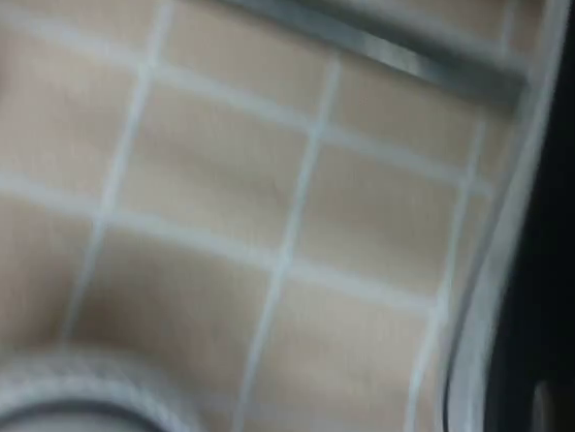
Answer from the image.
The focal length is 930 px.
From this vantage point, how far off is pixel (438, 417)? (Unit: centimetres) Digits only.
26.7
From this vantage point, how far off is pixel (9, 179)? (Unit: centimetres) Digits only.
24.6
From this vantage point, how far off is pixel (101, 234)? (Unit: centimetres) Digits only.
25.0
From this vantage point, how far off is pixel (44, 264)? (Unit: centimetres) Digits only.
24.6
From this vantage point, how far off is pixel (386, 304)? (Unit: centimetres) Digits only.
26.6
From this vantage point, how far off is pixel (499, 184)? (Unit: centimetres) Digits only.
27.7
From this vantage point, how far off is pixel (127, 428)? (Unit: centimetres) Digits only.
20.1
